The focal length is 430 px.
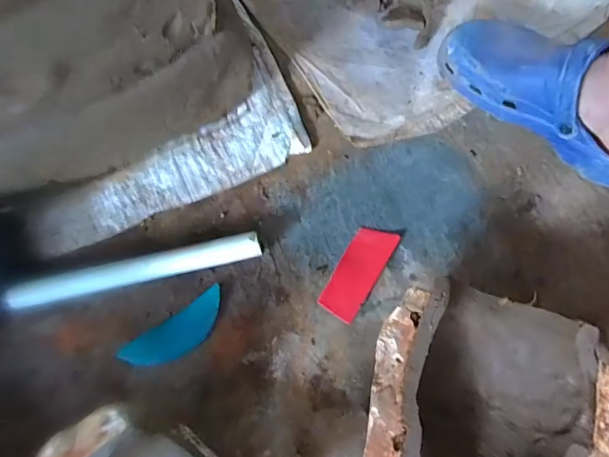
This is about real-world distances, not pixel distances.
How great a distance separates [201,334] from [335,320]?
140 mm

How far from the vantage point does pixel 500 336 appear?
1.293 feet

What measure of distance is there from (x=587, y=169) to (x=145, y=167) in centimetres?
50.0

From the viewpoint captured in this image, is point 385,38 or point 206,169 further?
point 385,38

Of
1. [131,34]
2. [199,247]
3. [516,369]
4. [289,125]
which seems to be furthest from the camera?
[289,125]

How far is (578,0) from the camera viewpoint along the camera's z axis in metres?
0.56

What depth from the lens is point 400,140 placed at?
1.667ft

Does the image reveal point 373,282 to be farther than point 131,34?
Yes

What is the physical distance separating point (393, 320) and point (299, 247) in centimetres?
14.8

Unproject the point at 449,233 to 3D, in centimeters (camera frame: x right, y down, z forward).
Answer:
(16.0, 0.6, 47.1)

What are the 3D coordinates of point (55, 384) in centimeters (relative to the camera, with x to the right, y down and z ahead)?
(-26.7, 16.7, 45.5)

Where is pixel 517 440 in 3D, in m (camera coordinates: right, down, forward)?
(0.184, 0.183, 0.367)

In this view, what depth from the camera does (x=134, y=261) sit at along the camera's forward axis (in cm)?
44.6

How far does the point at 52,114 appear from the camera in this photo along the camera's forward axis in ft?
1.23

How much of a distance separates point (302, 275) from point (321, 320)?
0.05m

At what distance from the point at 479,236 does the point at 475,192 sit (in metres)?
0.05

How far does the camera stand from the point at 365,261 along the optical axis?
1.522 ft

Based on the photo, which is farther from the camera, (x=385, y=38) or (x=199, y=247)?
(x=385, y=38)

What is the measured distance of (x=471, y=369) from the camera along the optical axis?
1.299 ft

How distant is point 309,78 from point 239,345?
0.34 m

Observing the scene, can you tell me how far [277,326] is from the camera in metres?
0.44

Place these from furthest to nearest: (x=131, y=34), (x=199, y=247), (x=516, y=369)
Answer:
(x=199, y=247) > (x=516, y=369) > (x=131, y=34)

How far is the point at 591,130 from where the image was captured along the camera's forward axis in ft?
1.49
